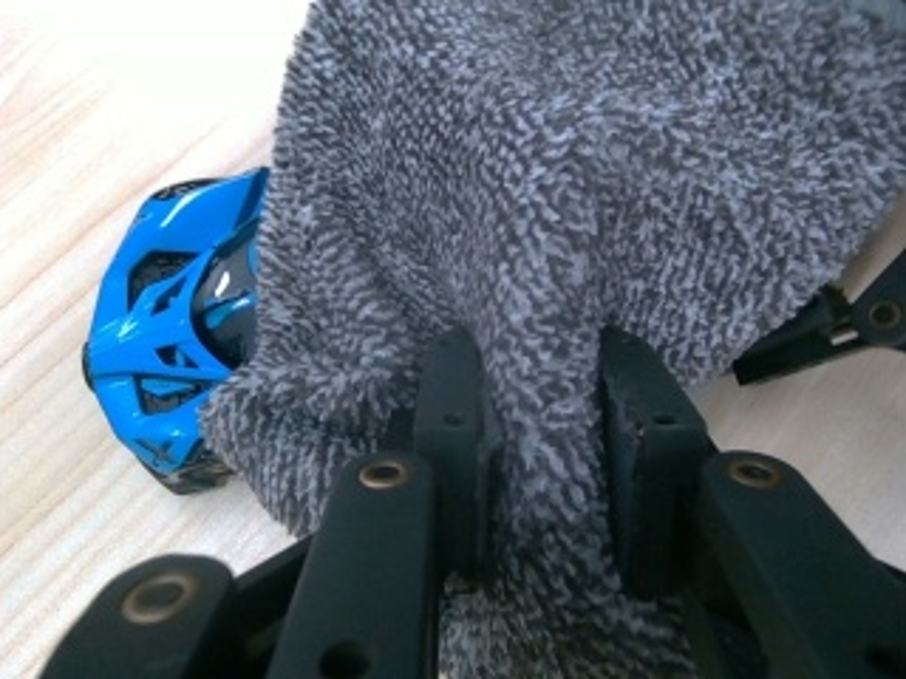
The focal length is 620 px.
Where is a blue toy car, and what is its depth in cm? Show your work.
Position in the image: (165, 340)
Opposite edges: (141, 460), (205, 184)
Apparent size = √((205 - 141)² + (460 - 184)²) = 283 px
Physical size ≈ 6.3 cm
Distance = focal length · physical size / apparent size = 620 · 6.3 / 283 = 13.8 cm
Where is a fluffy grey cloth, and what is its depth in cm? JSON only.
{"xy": [584, 182], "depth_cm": 8.6}
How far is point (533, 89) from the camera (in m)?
0.091
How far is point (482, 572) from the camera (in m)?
0.079
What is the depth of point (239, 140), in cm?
17.3
